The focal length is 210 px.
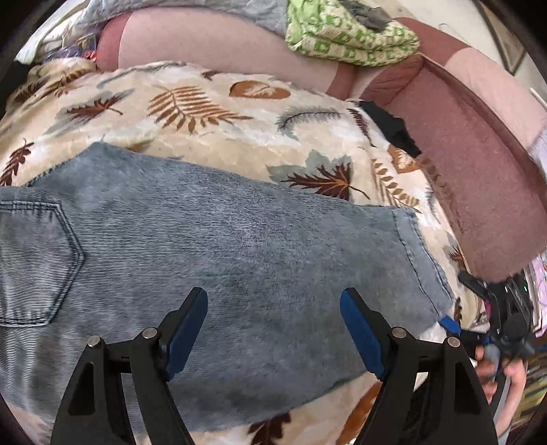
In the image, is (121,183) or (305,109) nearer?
(121,183)

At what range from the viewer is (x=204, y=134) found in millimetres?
226

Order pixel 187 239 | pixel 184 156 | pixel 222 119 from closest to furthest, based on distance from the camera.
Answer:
pixel 187 239 → pixel 184 156 → pixel 222 119

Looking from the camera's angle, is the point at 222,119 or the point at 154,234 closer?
the point at 154,234

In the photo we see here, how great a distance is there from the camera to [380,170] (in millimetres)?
344

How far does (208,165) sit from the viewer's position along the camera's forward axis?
0.205 m

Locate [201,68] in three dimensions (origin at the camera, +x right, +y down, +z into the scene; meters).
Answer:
(-0.169, -0.389, 0.357)

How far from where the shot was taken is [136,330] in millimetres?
100

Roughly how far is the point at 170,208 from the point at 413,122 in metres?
0.750

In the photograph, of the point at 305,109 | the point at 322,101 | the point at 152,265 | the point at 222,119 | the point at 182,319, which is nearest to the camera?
the point at 182,319

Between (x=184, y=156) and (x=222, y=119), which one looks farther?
(x=222, y=119)

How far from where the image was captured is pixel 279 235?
0.177 metres

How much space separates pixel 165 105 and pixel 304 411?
0.390m

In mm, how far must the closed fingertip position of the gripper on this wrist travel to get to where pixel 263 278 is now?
23

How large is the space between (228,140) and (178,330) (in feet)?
0.731

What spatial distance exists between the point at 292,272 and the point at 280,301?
26mm

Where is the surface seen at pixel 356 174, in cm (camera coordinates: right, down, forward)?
(12.6, -9.0, 28.8)

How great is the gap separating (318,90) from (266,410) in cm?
69.8

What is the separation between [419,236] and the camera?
0.850 ft

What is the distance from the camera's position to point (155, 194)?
0.497ft

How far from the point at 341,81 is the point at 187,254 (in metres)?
0.668

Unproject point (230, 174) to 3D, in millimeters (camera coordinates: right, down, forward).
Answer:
(-38, -53, 180)

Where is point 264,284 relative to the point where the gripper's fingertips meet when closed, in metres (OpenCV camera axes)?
(-0.006, 0.003, 0.020)

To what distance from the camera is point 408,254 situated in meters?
0.231

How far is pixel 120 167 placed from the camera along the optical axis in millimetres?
141

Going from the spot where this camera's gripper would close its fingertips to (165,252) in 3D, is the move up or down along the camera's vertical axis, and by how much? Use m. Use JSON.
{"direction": "up", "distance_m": 0.022}

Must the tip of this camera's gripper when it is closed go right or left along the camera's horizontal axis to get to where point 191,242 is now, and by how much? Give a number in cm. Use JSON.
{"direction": "left", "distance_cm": 6.0}
